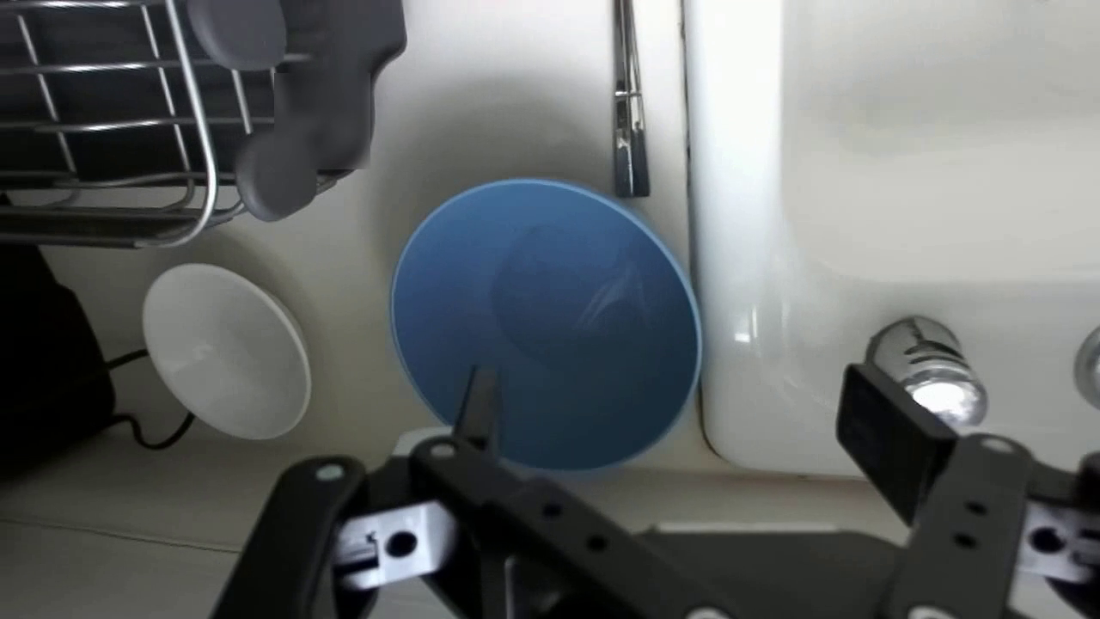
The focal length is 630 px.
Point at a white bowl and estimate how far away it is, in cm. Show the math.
Position in the image: (225, 351)
Opposite edges: (157, 278), (300, 421)
Span in the image = √((300 - 157)² + (421 - 278)²) = 202 px
Real span ≈ 13.8 cm
Depth = focal length · real span / span in the image = 630 · 13.8 / 202 = 43.0 cm
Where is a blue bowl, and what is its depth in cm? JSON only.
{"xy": [559, 309], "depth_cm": 39.3}
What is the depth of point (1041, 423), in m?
0.330
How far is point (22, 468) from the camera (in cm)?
51.9
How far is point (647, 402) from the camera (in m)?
0.351
